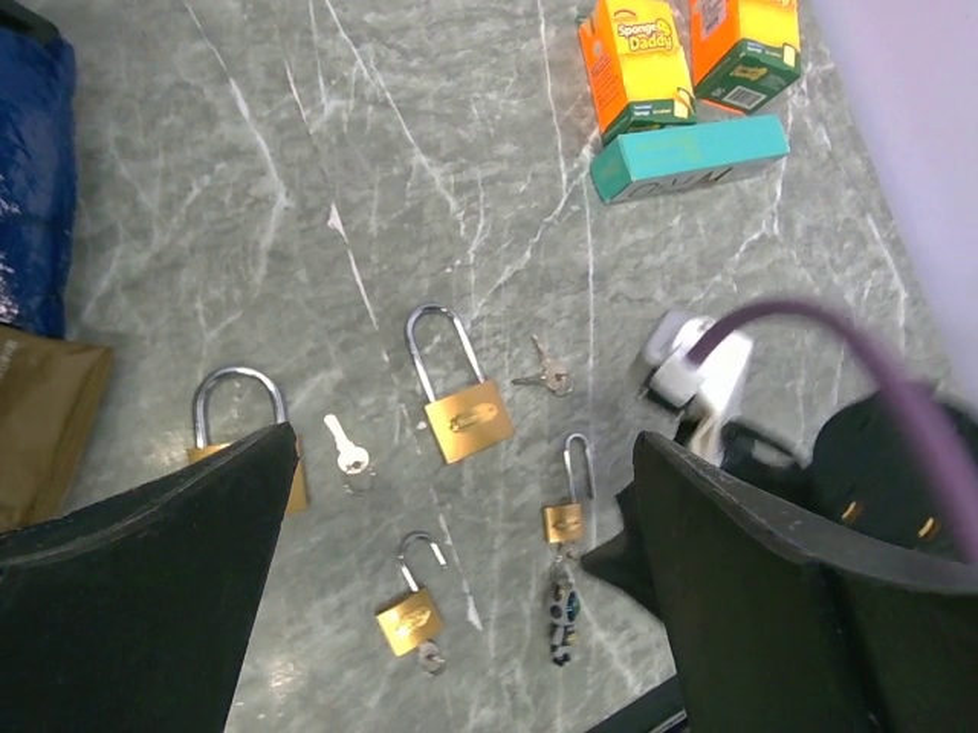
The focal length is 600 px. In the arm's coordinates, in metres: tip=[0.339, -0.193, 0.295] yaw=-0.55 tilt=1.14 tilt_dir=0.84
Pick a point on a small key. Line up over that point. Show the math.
Small key: pixel (355, 458)
Spot straight below the gripper: (325, 482)
Gap right in the picture ~ 0.018 m
Gap up in the picture ~ 0.016 m
Picture right, in the arm's axes = (cos(yaw), sin(yaw)) = (cos(-0.55), sin(-0.55)) = (0.853, -0.523)
Picture up, in the arm's axes = (-sin(yaw), cos(yaw)) = (0.523, 0.853)
Move = gap right * picture right + gap up * picture up = 0.018 * (0.853, -0.523) + 0.016 * (0.523, 0.853) = (0.024, 0.004) m
Goal = tip + move = (0.339, -0.193) + (0.024, 0.004) = (0.363, -0.189) m
Distance to move = sqrt(0.024**2 + 0.004**2) = 0.024 m
Lined up before moving (within 0.02 m)? 0.024 >= 0.02, so no
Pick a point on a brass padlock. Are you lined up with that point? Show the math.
Brass padlock: pixel (469, 419)
Spot straight below the gripper: (325, 482)
Gap right in the picture ~ 0.096 m
Gap up in the picture ~ 0.047 m
Picture right, in the arm's axes = (cos(yaw), sin(yaw)) = (cos(-0.55), sin(-0.55)) = (0.853, -0.523)
Picture up, in the arm's axes = (-sin(yaw), cos(yaw)) = (0.523, 0.853)
Move = gap right * picture right + gap up * picture up = 0.096 * (0.853, -0.523) + 0.047 * (0.523, 0.853) = (0.106, -0.010) m
Goal = tip + move = (0.339, -0.193) + (0.106, -0.010) = (0.445, -0.203) m
Distance to move = sqrt(0.106**2 + (-0.010)**2) = 0.106 m
Lined up (within 0.02 m)? 0.106 >= 0.02, so no
